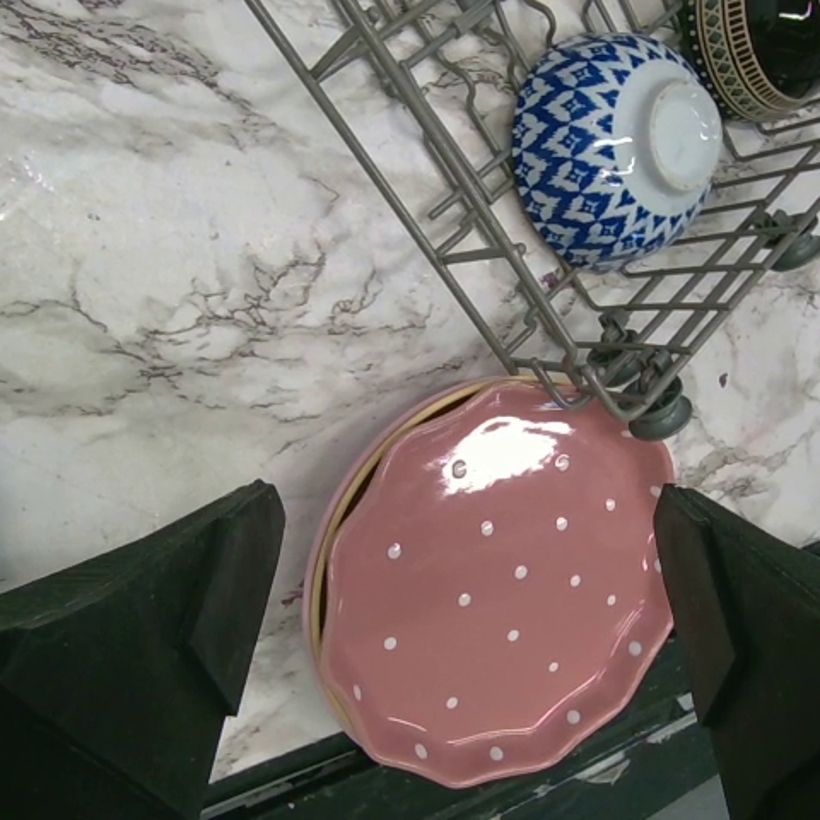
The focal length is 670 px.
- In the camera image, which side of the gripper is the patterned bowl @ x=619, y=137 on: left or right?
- Right.
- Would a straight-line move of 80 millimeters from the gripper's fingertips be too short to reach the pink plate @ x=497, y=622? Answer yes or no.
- Yes.
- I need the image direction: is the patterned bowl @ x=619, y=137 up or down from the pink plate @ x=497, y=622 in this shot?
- Up.
